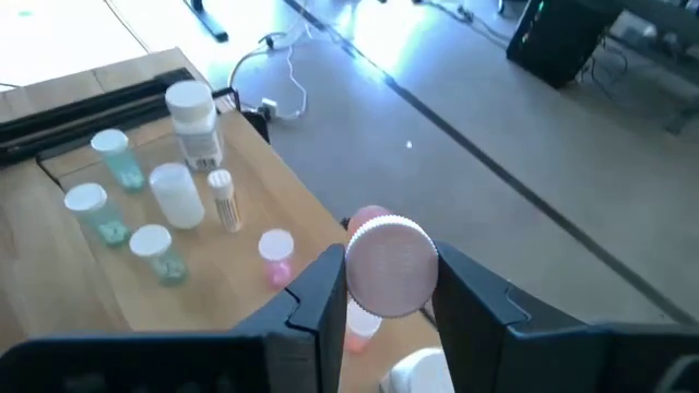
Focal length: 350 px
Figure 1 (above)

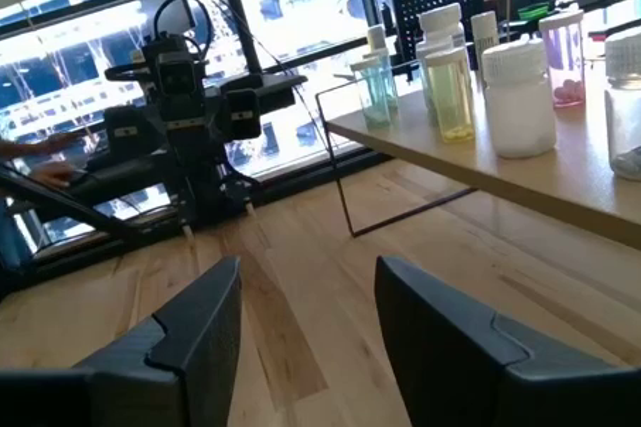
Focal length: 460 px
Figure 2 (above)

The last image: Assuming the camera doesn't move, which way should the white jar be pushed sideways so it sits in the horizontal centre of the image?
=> left
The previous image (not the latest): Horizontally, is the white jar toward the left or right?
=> left
